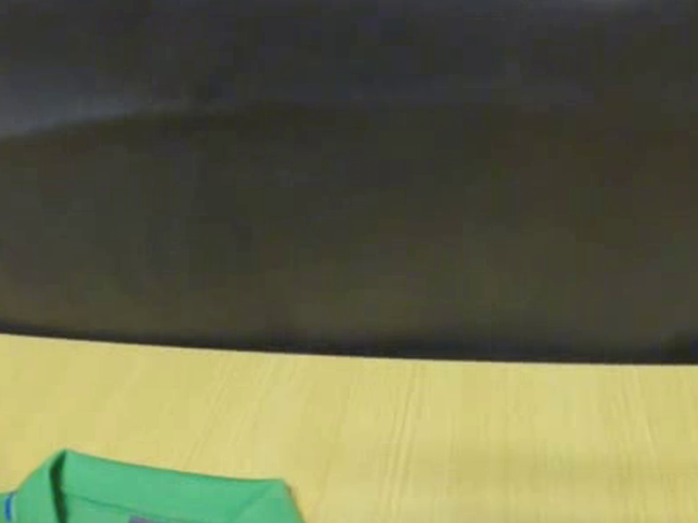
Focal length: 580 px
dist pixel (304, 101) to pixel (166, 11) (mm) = 86
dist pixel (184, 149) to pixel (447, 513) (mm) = 251
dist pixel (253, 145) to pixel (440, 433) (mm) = 201
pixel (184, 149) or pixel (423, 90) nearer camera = pixel (423, 90)
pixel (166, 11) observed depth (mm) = 240
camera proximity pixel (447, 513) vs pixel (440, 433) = pixel (447, 513)
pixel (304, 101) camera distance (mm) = 260
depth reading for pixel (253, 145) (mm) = 281
